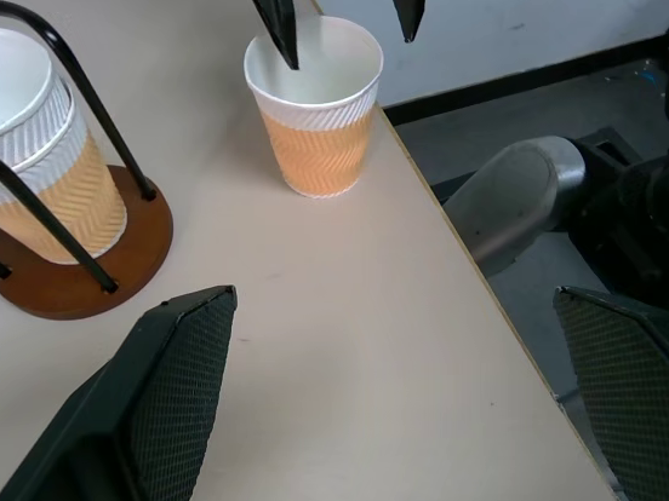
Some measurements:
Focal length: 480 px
Question: Which is further off, the surface at [139, 395] or the surface at [315, 412]?
Answer: The surface at [315, 412]

Question: depth of the surface at [484, 300]
Answer: 11.0 inches

Question: What distance separates the surface at [377, 311] from the camera?
Answer: 10.9 inches

Question: How far does the surface at [87, 178] lie from the point of view of this shot?
Answer: 9.4 inches

